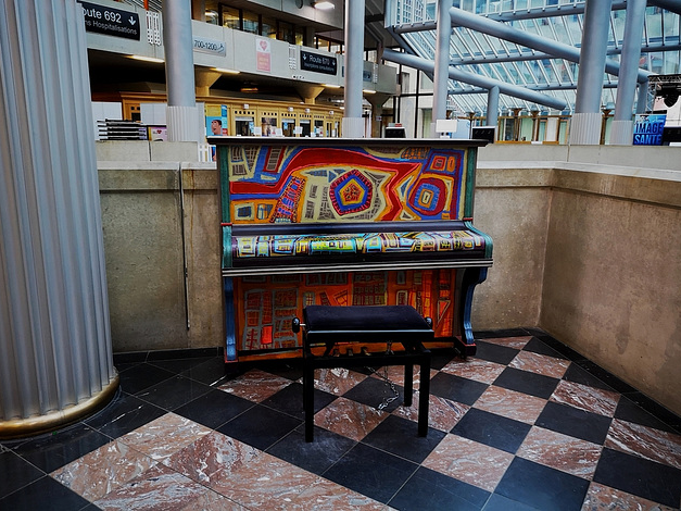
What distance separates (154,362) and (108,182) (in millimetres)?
1114

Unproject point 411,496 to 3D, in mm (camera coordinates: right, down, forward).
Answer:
(263, 898, 1927)

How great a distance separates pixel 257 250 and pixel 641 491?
194 cm

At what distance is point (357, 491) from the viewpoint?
195cm

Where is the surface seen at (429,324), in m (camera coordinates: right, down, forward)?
(0.39, 0.30, 2.25)

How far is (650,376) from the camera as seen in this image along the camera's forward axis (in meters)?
2.75

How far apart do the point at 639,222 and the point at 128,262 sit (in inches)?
117

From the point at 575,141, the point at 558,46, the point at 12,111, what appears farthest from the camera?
the point at 558,46

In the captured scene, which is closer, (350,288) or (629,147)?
(350,288)

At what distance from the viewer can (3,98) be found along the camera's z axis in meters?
2.02

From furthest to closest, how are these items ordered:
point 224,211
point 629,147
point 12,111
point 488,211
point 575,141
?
point 575,141
point 629,147
point 488,211
point 224,211
point 12,111

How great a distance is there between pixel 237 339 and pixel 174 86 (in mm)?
5366

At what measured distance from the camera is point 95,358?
249 cm

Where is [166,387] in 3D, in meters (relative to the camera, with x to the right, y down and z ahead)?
(-0.95, 0.72, 2.81)

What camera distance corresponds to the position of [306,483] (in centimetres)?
199

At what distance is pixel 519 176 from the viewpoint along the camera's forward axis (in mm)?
3518

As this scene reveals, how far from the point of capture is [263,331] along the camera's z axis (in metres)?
3.13

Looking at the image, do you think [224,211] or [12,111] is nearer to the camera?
[12,111]

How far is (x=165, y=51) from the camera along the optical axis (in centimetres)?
726

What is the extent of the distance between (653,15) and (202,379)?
16.7 meters

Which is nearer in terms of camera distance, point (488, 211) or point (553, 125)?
point (488, 211)

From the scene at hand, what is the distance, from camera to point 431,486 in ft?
6.52

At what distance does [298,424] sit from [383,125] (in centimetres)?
2201
